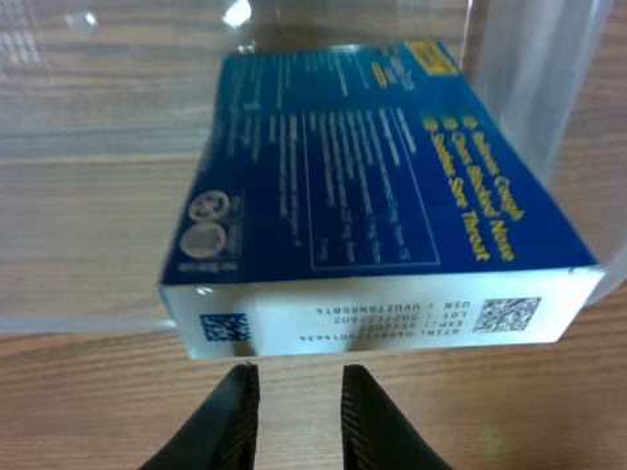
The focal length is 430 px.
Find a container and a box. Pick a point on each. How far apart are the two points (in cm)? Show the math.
Container: pixel (45, 98), depth ≈ 17.4 cm
Box: pixel (376, 235), depth ≈ 8.5 cm
Offset in the image plane ≈ 13.2 cm
Depth offset = 17.4 − 8.5 = 8.9 cm
Distance = √(offset in the image plane² + depth offset²) = √(13.2² + 8.9²) = 15.9 cm
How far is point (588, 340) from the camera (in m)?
0.245
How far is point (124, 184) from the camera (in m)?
0.194
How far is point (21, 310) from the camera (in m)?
0.233
